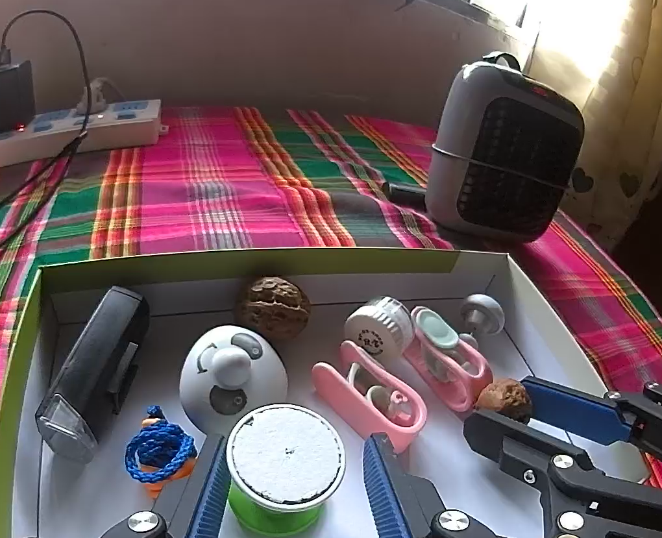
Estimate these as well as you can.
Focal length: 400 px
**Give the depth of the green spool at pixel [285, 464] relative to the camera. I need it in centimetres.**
Approximately 10 centimetres.

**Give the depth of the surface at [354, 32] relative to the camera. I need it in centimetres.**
Approximately 49 centimetres.

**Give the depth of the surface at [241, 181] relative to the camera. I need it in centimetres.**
Approximately 29 centimetres.

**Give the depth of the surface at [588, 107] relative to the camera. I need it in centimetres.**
Approximately 59 centimetres.

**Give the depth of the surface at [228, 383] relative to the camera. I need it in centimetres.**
Approximately 13 centimetres.

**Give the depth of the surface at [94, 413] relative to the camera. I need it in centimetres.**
Approximately 11 centimetres.

